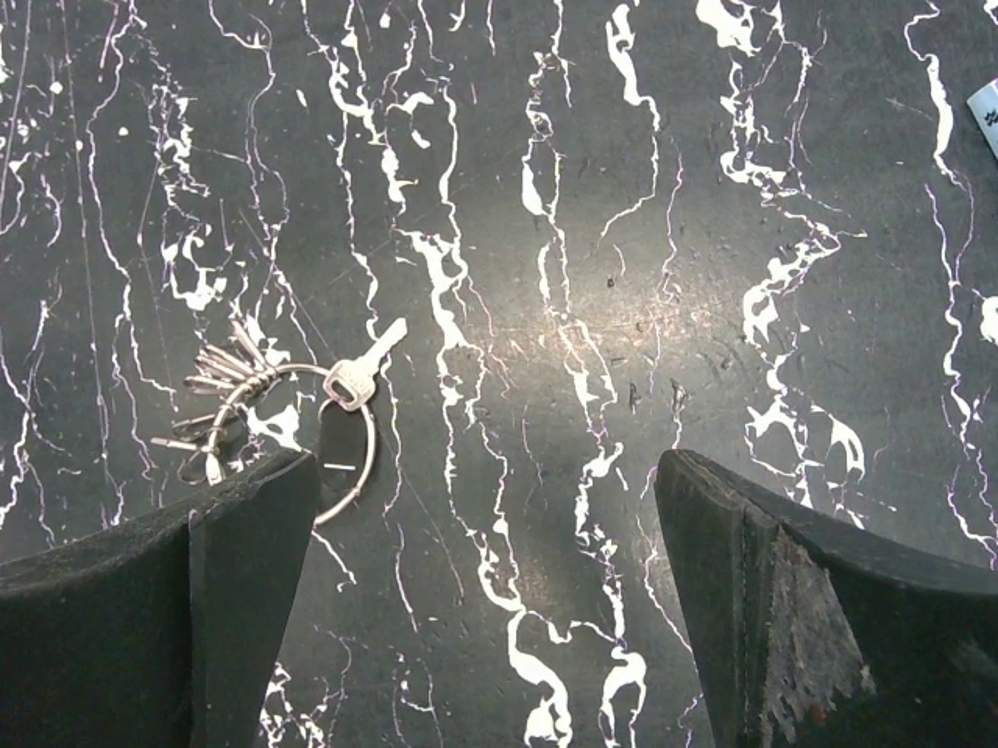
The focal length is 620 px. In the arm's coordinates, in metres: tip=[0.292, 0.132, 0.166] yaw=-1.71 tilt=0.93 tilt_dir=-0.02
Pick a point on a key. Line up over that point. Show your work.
Key: at (351, 385)
Spot straight below the gripper: (526, 427)
Error right in the picture ≈ -0.087 m
Error up in the picture ≈ 0.020 m
Picture right, in the arm's axes = (cos(yaw), sin(yaw)) = (cos(-1.71), sin(-1.71)) = (-0.139, -0.990)
Picture up, in the arm's axes = (-sin(yaw), cos(yaw)) = (0.990, -0.139)
Move = error right × picture right + error up × picture up = -0.087 × (-0.139, -0.990) + 0.020 × (0.990, -0.139) = (0.032, 0.083) m
Target = tip + move = (0.292, 0.132) + (0.032, 0.083) = (0.324, 0.215) m
Length of the move = √(0.032² + 0.083²) = 0.089 m
Lined up already (within 0.02 m)? 0.089 ≥ 0.02, so no
